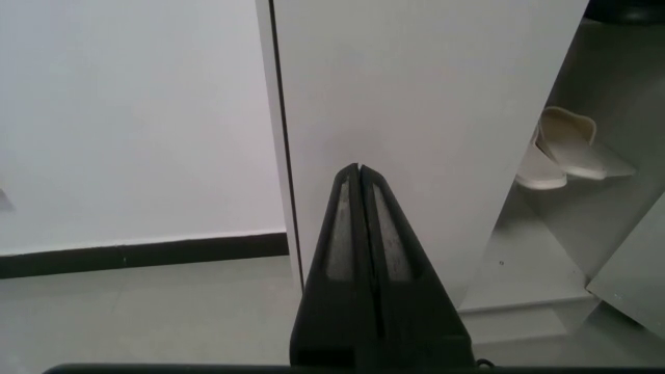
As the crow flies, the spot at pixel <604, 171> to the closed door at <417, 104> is 30.7 cm.
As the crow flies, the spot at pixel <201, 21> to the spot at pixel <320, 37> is 31.8 cm.
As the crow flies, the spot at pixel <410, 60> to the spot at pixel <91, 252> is 75.5 cm.
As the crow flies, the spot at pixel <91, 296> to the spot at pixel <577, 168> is 87.8 cm.
